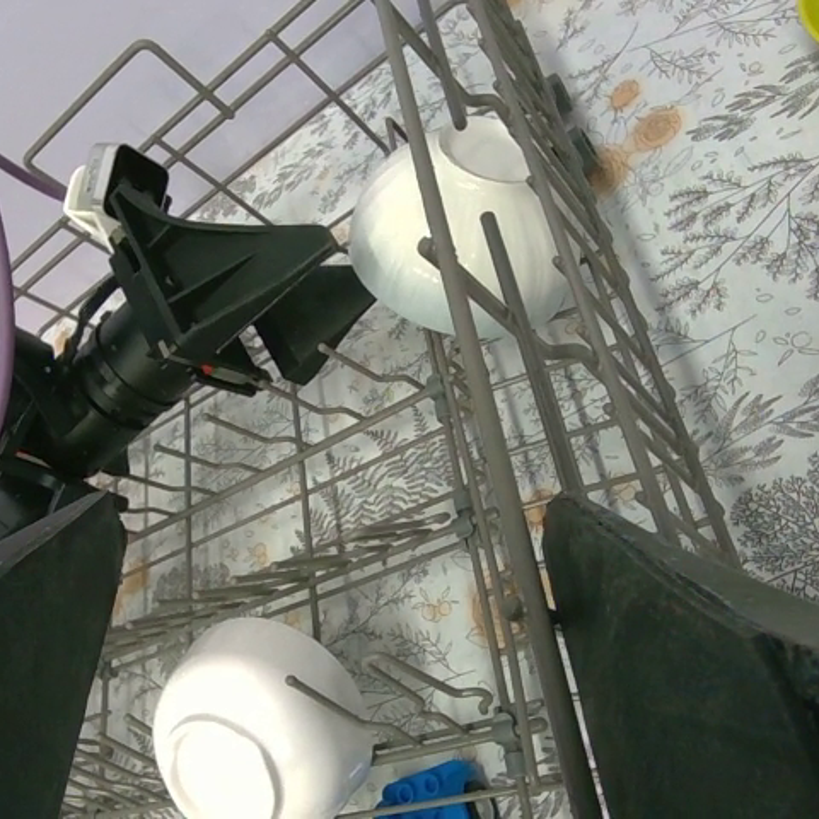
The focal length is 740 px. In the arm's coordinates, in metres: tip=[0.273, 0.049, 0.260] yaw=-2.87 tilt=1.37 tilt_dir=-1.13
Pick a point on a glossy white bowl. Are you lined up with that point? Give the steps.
Glossy white bowl: pixel (265, 758)
Spot straight below the gripper: (701, 646)
Gap right in the picture ≈ -0.157 m
Gap up in the picture ≈ -0.045 m
Picture right, in the arm's axes = (cos(yaw), sin(yaw)) = (cos(-2.87), sin(-2.87)) = (-0.963, -0.268)
Picture up, in the arm's axes = (-sin(yaw), cos(yaw)) = (0.268, -0.963)
Move = gap right * picture right + gap up * picture up = -0.157 * (-0.963, -0.268) + (-0.045) * (0.268, -0.963) = (0.139, 0.085) m
Target = tip + move = (0.273, 0.049) + (0.139, 0.085) = (0.412, 0.134) m
Length of the move = sqrt(0.139^2 + 0.085^2) = 0.163 m
Lined up (within 0.02 m)? 0.163 >= 0.02, so no
